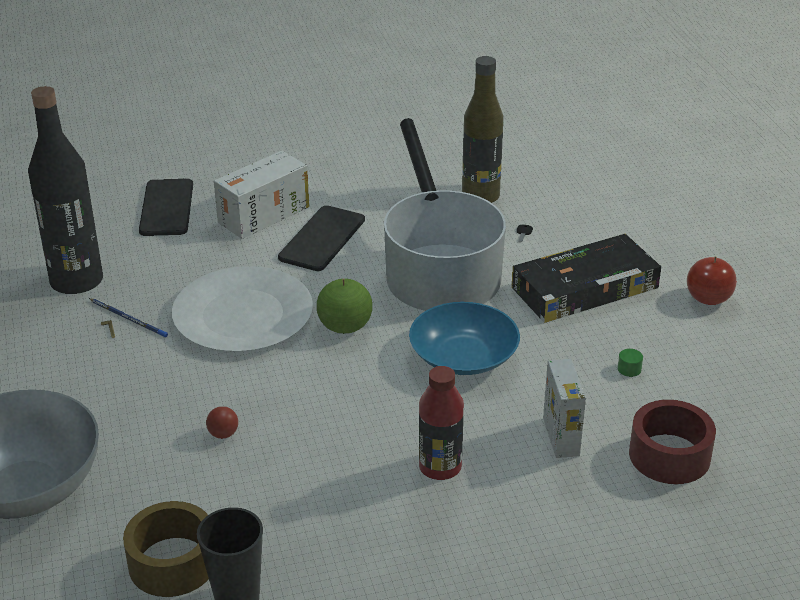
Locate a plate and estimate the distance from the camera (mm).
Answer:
(242,308), 1894 mm

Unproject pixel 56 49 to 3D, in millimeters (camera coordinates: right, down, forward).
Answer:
(-642, -468, 2545)

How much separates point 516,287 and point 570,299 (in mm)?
90

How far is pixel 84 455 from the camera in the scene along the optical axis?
63.99 inches

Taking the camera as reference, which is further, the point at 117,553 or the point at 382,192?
the point at 382,192

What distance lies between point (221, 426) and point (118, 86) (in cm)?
97.6

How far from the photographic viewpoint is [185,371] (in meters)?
1.791

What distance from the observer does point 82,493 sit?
1.611 m

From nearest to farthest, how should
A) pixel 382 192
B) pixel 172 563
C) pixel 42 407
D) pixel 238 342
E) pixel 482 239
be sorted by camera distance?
pixel 172 563
pixel 42 407
pixel 238 342
pixel 482 239
pixel 382 192

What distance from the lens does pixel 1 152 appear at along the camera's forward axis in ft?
7.362

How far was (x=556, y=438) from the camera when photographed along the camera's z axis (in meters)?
1.643

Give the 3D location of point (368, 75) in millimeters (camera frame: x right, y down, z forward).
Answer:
(-57, -405, 2457)

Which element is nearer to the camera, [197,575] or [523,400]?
[197,575]

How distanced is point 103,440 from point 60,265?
1.073 ft

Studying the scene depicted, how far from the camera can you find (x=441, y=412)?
5.138ft

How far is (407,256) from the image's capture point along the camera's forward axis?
6.079 ft

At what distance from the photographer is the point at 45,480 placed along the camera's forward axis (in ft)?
5.324

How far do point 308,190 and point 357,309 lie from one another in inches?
13.40
